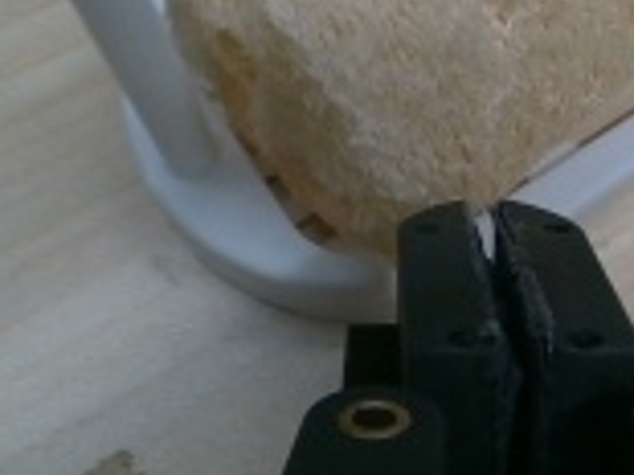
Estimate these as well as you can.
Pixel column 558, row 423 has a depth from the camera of 7 centimetres.
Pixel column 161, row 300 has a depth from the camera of 14 centimetres.
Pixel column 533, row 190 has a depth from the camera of 13 centimetres.
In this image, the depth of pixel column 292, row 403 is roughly 13 centimetres.
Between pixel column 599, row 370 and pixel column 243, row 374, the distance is 7 centimetres.
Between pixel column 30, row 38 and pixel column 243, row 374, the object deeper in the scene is pixel column 30, row 38.
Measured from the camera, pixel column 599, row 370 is 7 centimetres away.
